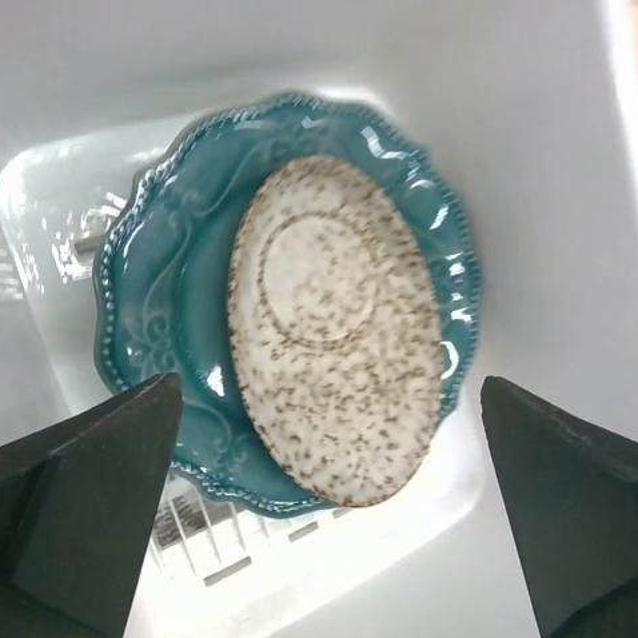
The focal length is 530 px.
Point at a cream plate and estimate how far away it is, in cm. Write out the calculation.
Location: (335, 319)
Endpoints: (320, 154), (349, 504)
Apparent span = sqrt((349 - 320)**2 + (504 - 154)**2) = 351 px
Actual span ~ 17.0 cm
Distance = focal length * actual span / apparent span = 530 * 17.0 / 351 = 25.7 cm
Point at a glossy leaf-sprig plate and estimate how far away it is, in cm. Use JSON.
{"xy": [163, 259], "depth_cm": 22.8}
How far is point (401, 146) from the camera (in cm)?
27.0
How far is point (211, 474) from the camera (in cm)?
23.9
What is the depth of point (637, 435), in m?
0.26
